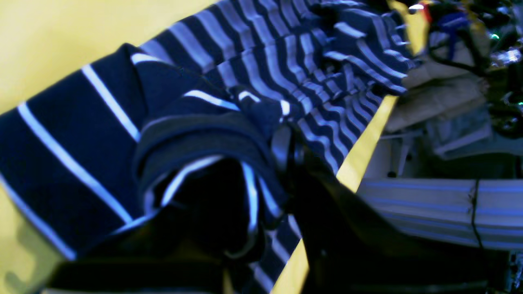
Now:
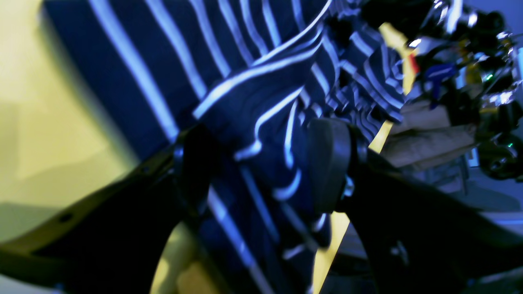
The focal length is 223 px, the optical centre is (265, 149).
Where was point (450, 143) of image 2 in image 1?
[477, 89]
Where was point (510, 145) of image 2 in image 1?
[520, 103]
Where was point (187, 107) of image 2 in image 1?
hidden
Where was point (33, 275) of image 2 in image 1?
on the gripper
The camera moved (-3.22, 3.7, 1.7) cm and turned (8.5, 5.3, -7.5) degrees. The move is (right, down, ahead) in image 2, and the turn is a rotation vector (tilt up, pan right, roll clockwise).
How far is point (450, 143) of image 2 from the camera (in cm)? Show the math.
Same point in image 1: (477, 89)
Lens distortion: small
With the camera's turn undone = (477, 89) rotated by (-8.5, -5.3, 7.5) degrees = (441, 150)
Parallax in x = 441 - 450 = -9 px, too small to triangulate
Depth: about 125.1 cm
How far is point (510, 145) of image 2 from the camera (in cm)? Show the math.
Same point in image 1: (520, 103)
Lens distortion: too large to triangulate
Depth: about 34.5 cm
